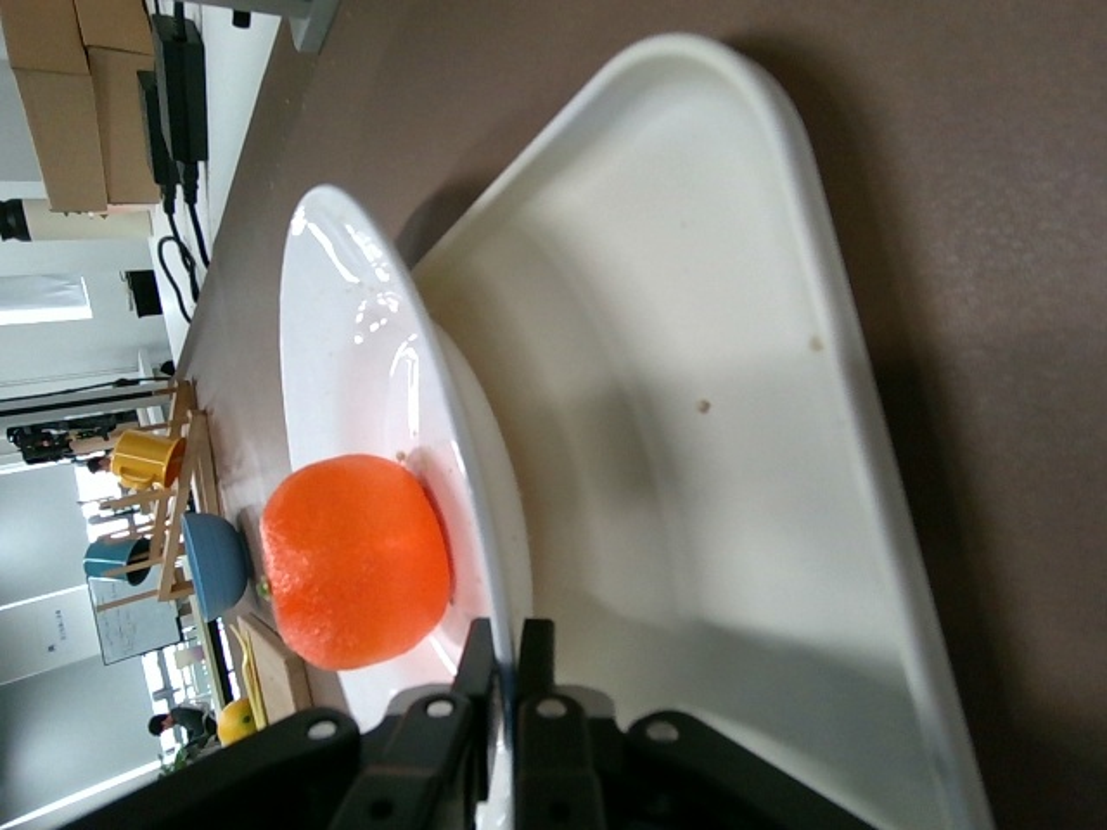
> To set a cup down right next to the blue bowl seen at column 213, row 543, which side of the image should it go on, right or left?
left
> Splitting the photo down the middle, which half would be safe to throw away if the blue bowl seen at column 213, row 543 is needed, left or right?
right
